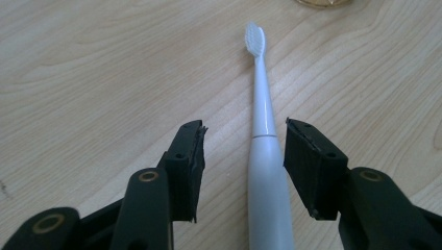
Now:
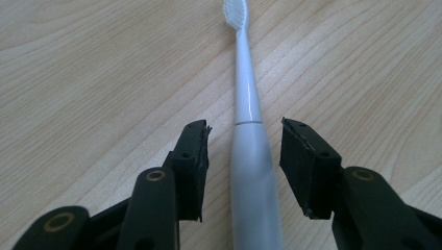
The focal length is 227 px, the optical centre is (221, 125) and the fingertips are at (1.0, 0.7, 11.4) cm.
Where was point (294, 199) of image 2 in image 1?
[301, 202]
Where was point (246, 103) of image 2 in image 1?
[263, 119]
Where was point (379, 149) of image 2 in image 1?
[379, 164]
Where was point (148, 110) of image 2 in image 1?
[175, 122]
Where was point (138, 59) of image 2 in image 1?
[168, 77]
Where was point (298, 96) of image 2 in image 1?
[307, 115]
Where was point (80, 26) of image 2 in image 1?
[119, 47]
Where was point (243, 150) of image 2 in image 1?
[259, 160]
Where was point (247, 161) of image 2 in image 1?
[263, 169]
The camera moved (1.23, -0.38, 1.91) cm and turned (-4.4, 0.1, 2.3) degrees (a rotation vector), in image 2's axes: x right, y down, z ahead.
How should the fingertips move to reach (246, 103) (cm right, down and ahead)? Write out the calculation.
Same point in image 1: (263, 119)
Lens distortion: small
Corrected for the turn = (263, 119) rotated by (4.4, -0.1, -2.3) degrees = (262, 100)
Parallax in x = 262 - 246 = 16 px
Pixels from centre = 262 - 221 = 41 px
Depth = (focal length × move right - pixels from centre × move ahead) / parallax = (227 × 1.23 - 41 × 1.91) / 16 = (279.21 - 78.31) / 16 = 200.9 / 16 = 12.6 cm
Right of the camera = (x - centre x) × depth / focal length = (246 - 221) × 12.6 / 227 = 1.4 cm
Down from the camera = (y - centre y) × depth / focal length = (103 - 125) × 12.6 / 227 = -1.2 cm
From the fingertips = (right, down, depth) - fingertips = (1.4, -1.2, 12.6) - (1.0, 0.7, 11.4) = (0.4, -1.9, 1.2) cm
Is that point where the fingertips would close? no
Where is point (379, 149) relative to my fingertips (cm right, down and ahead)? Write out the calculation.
Same point in image 1: (379, 164)
Lens distortion: small
Corrected for the turn = (379, 164) rotated by (4.4, -0.1, -2.3) degrees = (378, 140)
Parallax in y = 140 - 149 = -9 px, too small to triangulate
Depth by eye ≈ 13.5 cm
Right of the camera = (x - centre x) × depth / focal length = (379 - 221) × 13.5 / 227 = 9.4 cm
Down from the camera = (y - centre y) × depth / focal length = (149 - 125) × 13.5 / 227 = 1.4 cm
From the fingertips = (right, down, depth) - fingertips = (9.4, 1.4, 13.5) - (1.0, 0.7, 11.4) = (8.4, 0.7, 2.1) cm
Is that point where the fingertips would close? no
